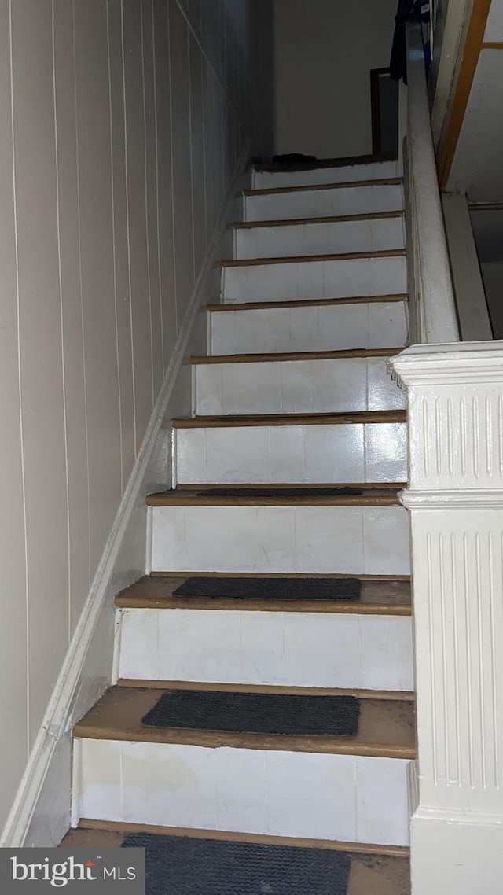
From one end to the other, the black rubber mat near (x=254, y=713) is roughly fifty-seven centimetres.
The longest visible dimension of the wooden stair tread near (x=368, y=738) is eighty-nine centimetres.
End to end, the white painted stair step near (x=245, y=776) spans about eighty-seven centimetres.
